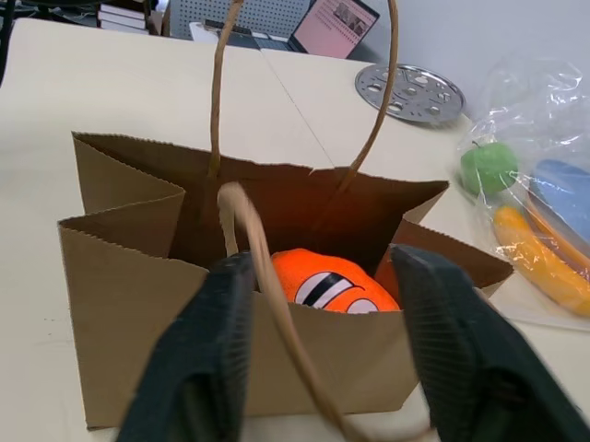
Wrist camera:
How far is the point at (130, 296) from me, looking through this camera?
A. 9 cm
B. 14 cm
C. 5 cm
B.
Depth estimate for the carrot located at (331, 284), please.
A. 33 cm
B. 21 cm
B.
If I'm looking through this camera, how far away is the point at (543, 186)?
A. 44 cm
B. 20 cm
A.
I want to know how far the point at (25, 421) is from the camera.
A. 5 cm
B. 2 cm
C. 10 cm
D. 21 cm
D.
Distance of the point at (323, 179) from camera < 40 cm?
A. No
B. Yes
B.
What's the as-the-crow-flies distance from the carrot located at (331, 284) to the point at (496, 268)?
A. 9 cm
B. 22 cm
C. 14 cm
A.
